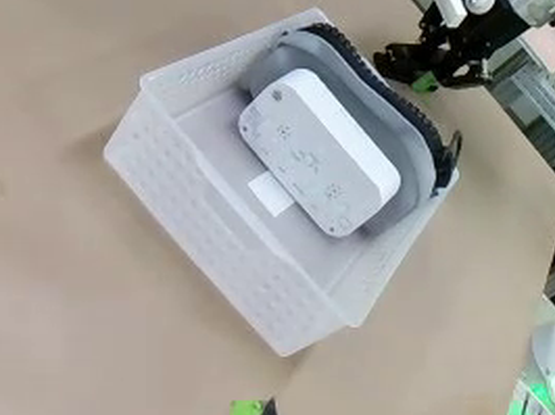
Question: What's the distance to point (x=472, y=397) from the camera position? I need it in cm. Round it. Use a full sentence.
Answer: The scene depth at point (x=472, y=397) is 64 cm.

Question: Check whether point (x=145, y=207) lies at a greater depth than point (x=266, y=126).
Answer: No

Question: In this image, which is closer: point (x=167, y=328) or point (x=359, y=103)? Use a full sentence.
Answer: Checking point (x=167, y=328) against point (x=359, y=103), the one with less depth is point (x=167, y=328).

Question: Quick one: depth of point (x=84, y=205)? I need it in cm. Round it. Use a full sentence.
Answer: The range from the camera to point (x=84, y=205) is 49 cm.

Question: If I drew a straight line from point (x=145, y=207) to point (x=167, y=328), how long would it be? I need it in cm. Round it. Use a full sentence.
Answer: Measured in 3D, the distance from point (x=145, y=207) to point (x=167, y=328) is 9 cm.

